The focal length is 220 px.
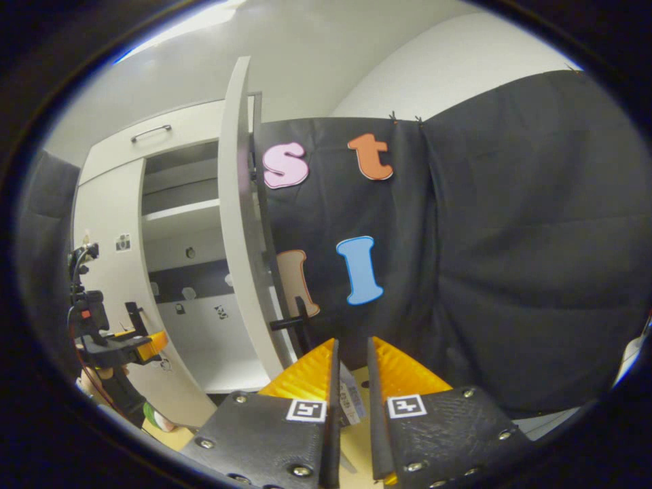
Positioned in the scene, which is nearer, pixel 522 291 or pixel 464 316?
pixel 522 291

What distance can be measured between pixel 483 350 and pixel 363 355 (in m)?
0.60

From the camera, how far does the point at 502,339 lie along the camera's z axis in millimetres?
621

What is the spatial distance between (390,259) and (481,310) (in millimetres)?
503

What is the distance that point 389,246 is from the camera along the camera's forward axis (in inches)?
36.43

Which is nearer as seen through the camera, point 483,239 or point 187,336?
point 187,336

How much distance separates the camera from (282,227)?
2.785 ft

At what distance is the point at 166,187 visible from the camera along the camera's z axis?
545 millimetres

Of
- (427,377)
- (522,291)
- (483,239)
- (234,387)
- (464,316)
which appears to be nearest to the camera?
(427,377)

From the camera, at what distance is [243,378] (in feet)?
1.45

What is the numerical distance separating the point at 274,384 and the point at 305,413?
0.03 metres

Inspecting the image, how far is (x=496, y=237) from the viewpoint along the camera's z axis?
654mm

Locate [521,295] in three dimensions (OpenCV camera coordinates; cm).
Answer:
(72.6, 21.6, 54.7)

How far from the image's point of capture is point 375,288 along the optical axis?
2.970 ft

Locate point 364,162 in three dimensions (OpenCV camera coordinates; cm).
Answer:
(16.7, -42.3, 91.2)

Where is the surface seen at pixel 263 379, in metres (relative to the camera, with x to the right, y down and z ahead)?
(-0.171, 0.390, 0.441)

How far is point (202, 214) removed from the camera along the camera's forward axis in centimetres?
41.8

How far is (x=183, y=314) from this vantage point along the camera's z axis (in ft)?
1.91

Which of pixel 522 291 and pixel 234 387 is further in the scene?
pixel 522 291

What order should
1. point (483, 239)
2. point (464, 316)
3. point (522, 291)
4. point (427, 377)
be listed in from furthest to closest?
1. point (464, 316)
2. point (483, 239)
3. point (522, 291)
4. point (427, 377)

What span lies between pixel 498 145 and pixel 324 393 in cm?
97.0

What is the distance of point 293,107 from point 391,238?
7.937 ft

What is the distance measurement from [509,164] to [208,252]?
43.59 inches
